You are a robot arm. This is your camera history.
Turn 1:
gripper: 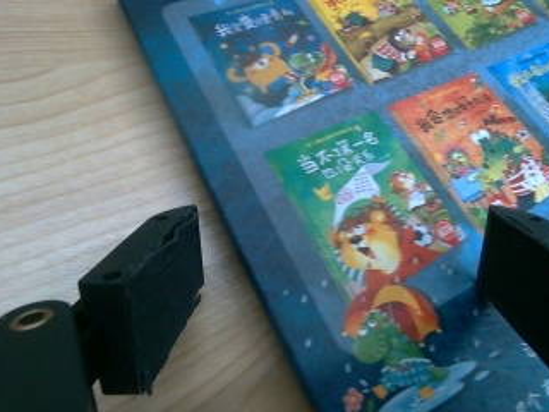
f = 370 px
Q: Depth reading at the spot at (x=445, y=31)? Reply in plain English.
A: In camera coordinates, the spot at (x=445, y=31) has a depth of 5in.
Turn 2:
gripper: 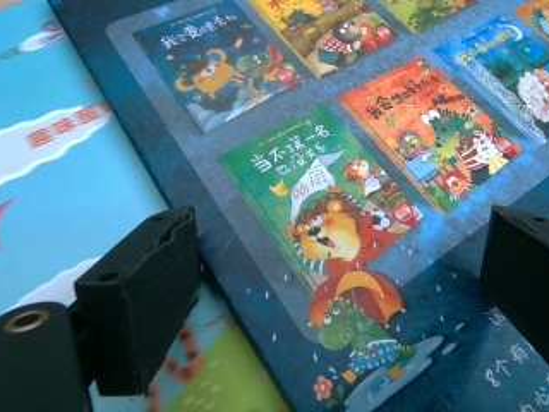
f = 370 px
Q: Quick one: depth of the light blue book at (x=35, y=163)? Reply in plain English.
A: The light blue book at (x=35, y=163) sits 5in from the camera.
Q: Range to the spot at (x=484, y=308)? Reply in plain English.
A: Looking through the camera, the spot at (x=484, y=308) is about 3in away.
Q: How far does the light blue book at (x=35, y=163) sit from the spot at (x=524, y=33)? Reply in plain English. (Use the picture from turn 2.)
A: The estimated distance from the light blue book at (x=35, y=163) to the spot at (x=524, y=33) is 7in.
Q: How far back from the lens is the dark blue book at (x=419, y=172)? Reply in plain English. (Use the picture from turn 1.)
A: The estimated depth of the dark blue book at (x=419, y=172) from the camera is 4in.
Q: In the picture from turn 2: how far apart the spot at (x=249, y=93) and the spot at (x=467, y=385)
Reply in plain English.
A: The real-world distance between the spot at (x=249, y=93) and the spot at (x=467, y=385) is approximately 4in.
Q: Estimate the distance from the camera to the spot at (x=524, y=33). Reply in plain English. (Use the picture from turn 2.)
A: The distance from the camera to the spot at (x=524, y=33) is 6in.
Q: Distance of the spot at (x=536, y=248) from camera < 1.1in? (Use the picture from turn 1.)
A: No.
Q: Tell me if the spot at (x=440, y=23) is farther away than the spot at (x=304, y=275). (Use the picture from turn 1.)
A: Yes.
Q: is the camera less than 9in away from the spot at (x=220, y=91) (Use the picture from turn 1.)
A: Yes.
